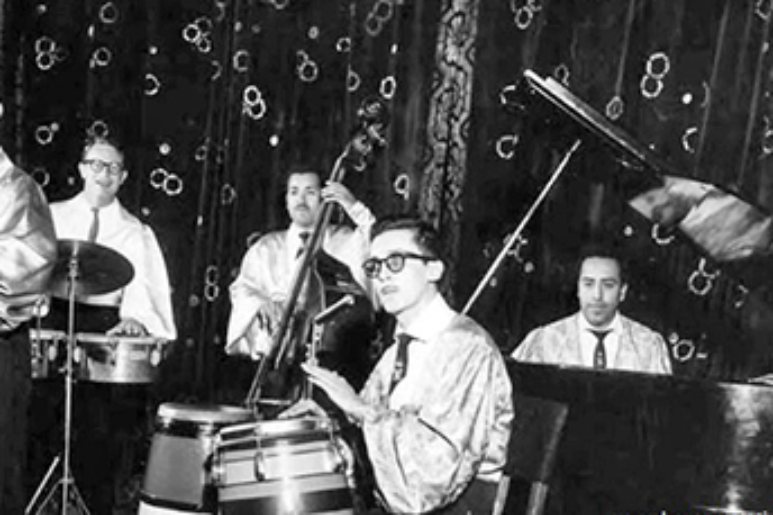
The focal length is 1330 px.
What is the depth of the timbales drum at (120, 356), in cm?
523.0
